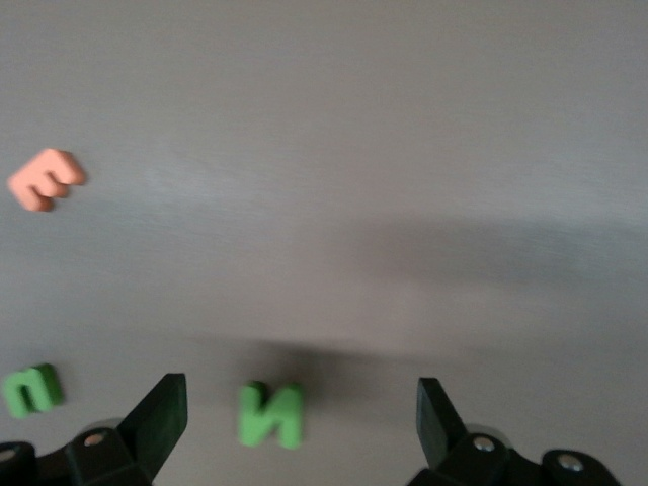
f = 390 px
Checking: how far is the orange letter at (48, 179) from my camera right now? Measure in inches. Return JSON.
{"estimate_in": 7.9}
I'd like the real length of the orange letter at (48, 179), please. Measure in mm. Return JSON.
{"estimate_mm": 36}
